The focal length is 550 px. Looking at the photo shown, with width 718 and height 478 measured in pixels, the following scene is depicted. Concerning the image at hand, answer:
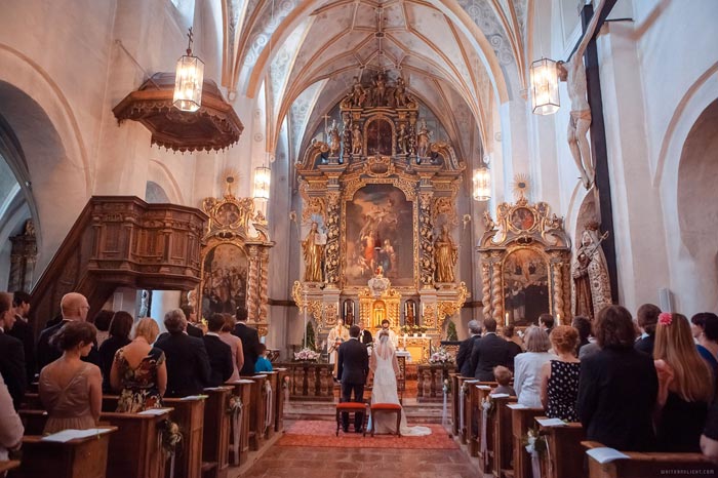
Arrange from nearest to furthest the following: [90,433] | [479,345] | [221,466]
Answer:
1. [90,433]
2. [221,466]
3. [479,345]

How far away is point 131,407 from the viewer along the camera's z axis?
3947mm

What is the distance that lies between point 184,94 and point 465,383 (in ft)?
17.8

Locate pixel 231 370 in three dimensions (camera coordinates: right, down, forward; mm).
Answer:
(-1298, 1339, 5605)

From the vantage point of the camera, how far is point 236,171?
14.5 m

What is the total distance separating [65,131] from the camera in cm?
793

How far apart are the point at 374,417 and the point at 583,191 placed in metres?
6.56

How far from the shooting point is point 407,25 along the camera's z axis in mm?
18234

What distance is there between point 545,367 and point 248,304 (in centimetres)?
1075

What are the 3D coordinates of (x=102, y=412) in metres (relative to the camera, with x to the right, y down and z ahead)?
(-1.83, 1.24, 3.93)

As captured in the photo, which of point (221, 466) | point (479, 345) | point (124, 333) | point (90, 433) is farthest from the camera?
point (479, 345)

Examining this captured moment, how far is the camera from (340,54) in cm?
1942

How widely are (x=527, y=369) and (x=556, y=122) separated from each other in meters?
9.67

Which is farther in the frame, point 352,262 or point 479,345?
point 352,262

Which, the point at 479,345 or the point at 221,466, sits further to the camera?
the point at 479,345

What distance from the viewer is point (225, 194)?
553 inches

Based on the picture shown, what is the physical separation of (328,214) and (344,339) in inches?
216

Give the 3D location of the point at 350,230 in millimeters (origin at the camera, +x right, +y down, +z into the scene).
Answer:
(-314, -314, 19891)

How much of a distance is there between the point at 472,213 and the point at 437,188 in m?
2.41

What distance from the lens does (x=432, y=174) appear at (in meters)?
19.9

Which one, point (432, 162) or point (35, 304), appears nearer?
point (35, 304)

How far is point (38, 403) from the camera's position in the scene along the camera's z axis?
14.3 ft

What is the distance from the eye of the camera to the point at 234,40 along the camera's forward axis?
1407 cm
